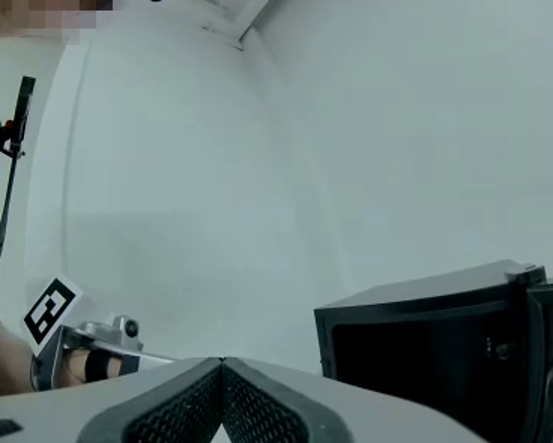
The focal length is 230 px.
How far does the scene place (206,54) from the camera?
3.695 ft

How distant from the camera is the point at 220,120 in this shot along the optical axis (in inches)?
37.65

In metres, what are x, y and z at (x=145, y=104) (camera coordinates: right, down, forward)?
(-0.471, -0.464, 0.727)

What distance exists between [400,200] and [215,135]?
74.1cm

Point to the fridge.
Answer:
[444,335]

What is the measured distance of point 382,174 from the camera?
2.757ft

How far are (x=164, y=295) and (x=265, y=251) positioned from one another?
1.330 feet

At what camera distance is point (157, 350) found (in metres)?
0.47

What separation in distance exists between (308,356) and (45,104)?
1.30 m

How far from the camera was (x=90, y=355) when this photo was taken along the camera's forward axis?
105mm

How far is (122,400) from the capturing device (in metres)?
0.05

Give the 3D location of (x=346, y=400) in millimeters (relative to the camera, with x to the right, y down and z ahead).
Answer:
(28, 61, 67)

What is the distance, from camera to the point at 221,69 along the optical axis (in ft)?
3.76

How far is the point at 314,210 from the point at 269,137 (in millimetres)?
449

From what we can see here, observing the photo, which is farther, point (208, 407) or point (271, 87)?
point (271, 87)

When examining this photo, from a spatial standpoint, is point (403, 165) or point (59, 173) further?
point (403, 165)

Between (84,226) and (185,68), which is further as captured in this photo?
(185,68)

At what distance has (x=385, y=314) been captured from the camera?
0.34 metres
